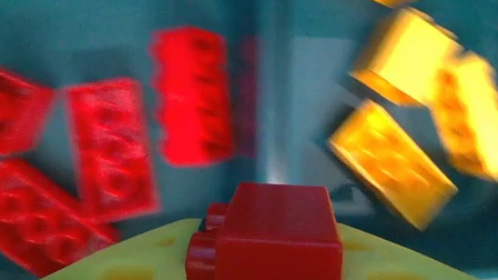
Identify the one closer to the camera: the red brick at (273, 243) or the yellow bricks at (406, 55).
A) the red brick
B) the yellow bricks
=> A
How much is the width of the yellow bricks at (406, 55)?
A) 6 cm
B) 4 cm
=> B
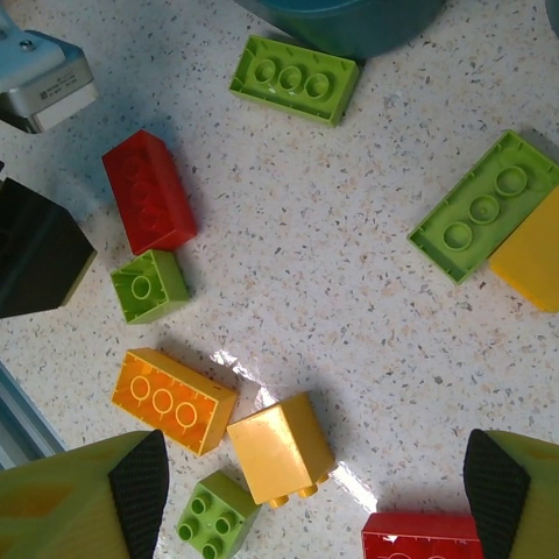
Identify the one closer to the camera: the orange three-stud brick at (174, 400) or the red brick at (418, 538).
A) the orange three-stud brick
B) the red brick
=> B
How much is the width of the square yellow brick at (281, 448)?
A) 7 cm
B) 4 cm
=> B
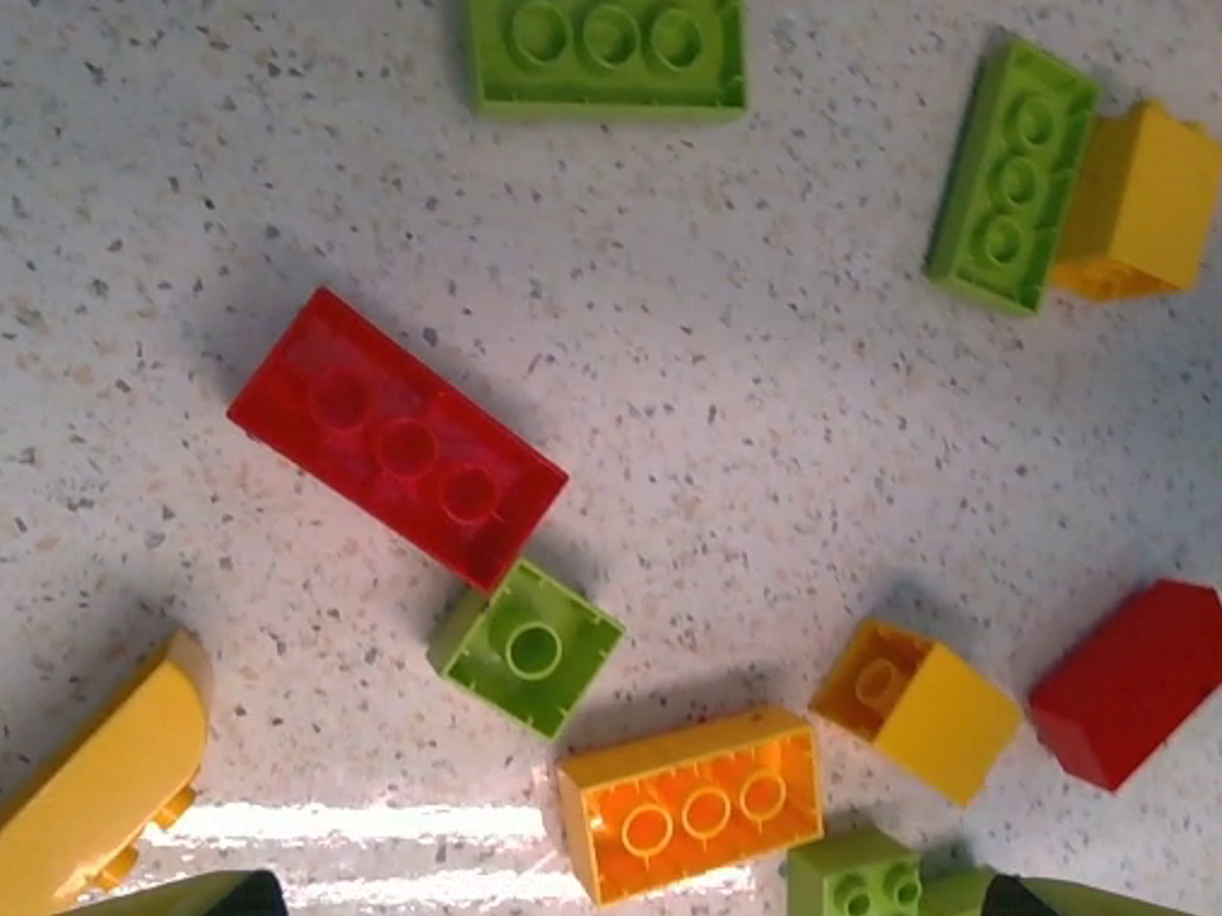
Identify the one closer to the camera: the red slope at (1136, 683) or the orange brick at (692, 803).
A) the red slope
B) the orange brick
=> B
